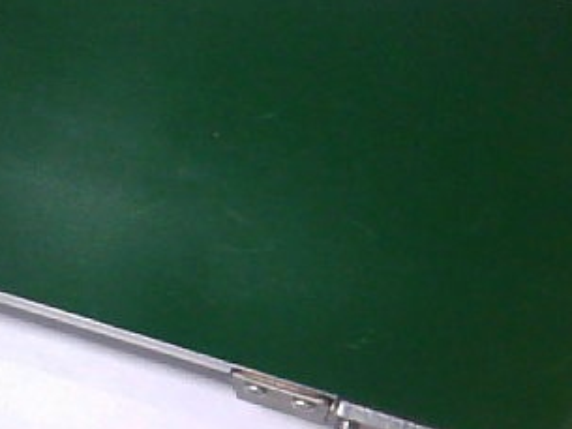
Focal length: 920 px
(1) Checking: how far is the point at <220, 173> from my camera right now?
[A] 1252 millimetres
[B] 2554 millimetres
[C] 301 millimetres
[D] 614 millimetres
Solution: [C] 301 millimetres
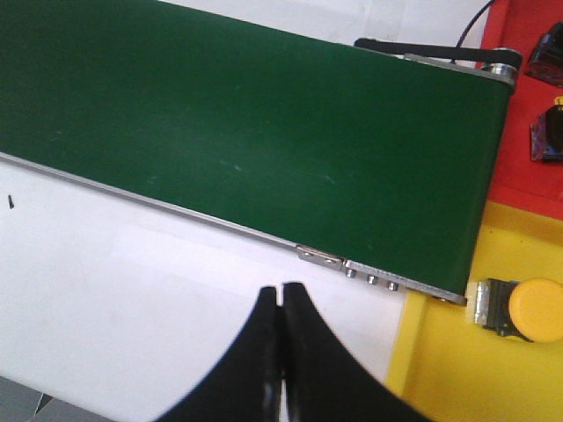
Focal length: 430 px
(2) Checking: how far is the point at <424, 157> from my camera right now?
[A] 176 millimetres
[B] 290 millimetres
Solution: [B] 290 millimetres
